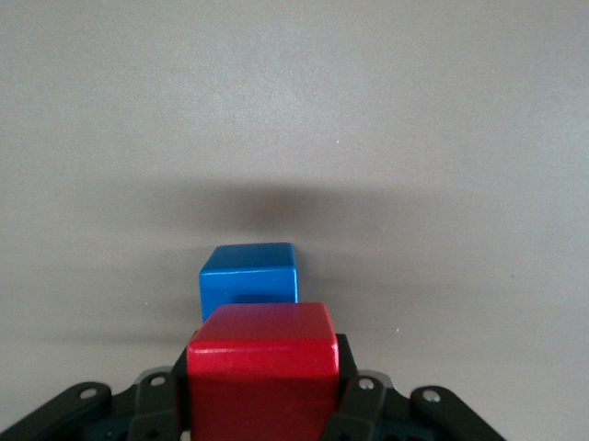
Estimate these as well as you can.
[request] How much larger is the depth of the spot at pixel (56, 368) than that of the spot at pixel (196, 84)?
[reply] 0.03 m.
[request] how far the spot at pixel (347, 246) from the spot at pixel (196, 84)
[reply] 0.13 m.
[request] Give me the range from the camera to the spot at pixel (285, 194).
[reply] 0.22 m.
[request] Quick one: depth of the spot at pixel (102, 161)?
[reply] 0.21 m.
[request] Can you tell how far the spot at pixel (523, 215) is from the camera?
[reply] 0.23 m.
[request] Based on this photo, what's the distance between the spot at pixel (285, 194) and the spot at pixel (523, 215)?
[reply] 0.15 m.
